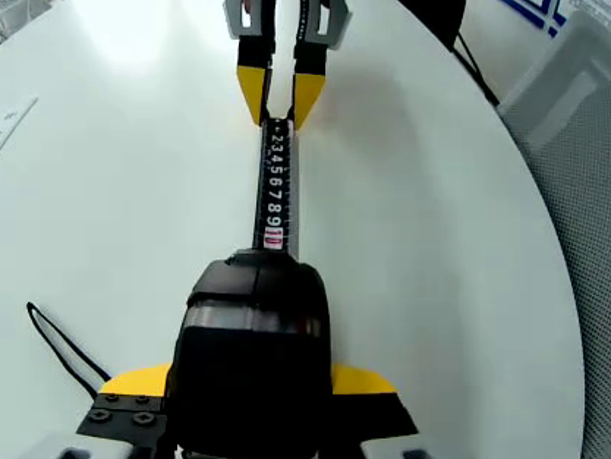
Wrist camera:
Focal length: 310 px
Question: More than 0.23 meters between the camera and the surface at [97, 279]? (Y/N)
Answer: N.

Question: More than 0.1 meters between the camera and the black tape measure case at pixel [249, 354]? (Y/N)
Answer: N.

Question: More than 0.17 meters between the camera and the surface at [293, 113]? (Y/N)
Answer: Y.

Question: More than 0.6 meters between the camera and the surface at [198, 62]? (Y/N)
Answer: N.

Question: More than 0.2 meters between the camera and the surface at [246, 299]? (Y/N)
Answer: N.

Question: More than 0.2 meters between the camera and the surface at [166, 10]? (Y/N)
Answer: Y.

